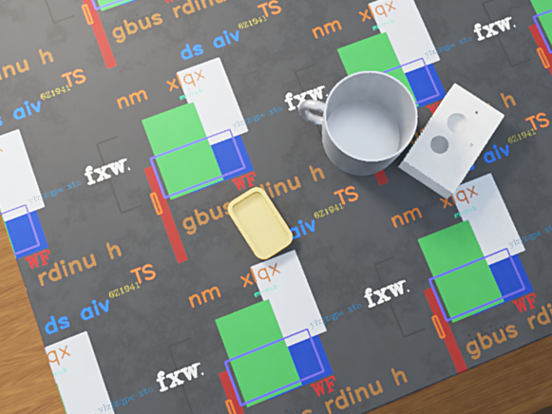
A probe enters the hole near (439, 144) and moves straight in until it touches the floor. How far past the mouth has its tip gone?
About 2.0 cm.
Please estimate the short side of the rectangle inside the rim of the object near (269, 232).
About 3.6 cm.
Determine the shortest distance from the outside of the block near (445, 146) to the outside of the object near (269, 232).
About 14.2 cm.
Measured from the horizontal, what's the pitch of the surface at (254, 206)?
About 0 degrees.
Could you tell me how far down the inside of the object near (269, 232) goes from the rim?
About 0.8 cm.
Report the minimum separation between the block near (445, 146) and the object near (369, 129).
About 0.7 cm.
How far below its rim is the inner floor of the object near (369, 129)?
About 8.1 cm.
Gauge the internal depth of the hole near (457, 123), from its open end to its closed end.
About 0.9 cm.
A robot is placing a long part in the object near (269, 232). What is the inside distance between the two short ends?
About 6.4 cm.
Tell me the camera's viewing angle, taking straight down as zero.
About 9 degrees.
